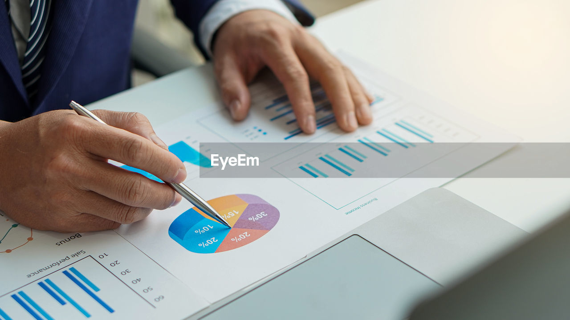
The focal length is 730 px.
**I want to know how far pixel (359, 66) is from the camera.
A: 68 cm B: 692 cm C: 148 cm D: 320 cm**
A

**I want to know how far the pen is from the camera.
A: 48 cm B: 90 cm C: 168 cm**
A

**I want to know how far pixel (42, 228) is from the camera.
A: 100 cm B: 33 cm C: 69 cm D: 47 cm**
D

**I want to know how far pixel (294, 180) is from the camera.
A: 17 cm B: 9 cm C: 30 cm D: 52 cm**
D

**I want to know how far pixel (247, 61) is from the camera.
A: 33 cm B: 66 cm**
B

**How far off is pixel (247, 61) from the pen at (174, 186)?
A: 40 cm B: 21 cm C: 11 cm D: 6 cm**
B

